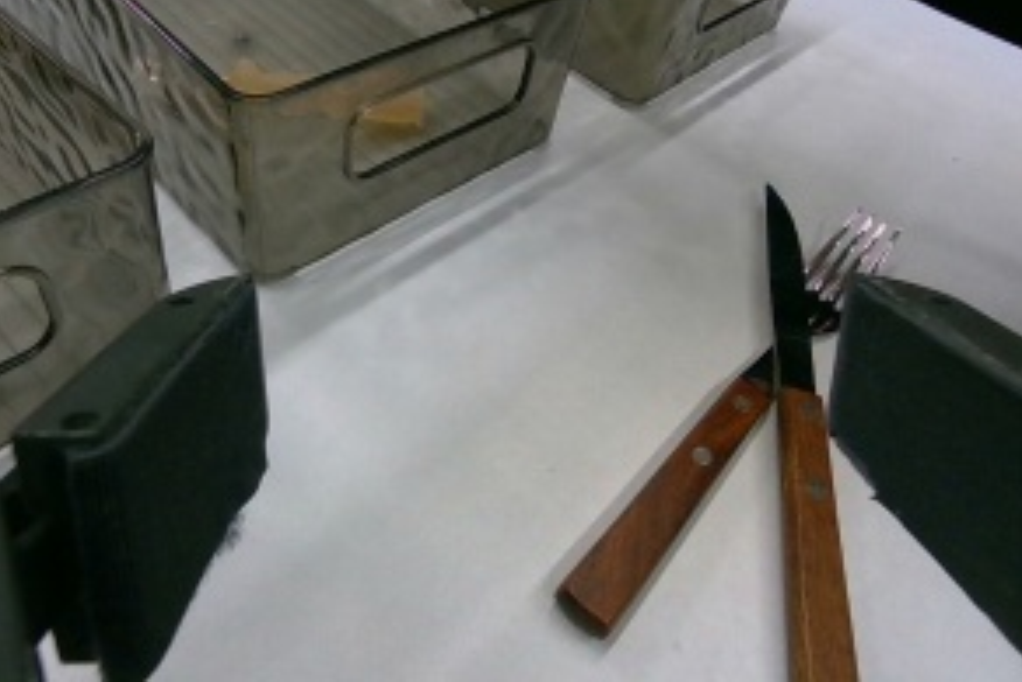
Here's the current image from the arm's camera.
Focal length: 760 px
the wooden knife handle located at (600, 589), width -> Approximately 15 mm
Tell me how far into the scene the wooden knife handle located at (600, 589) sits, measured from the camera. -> Approximately 192 mm
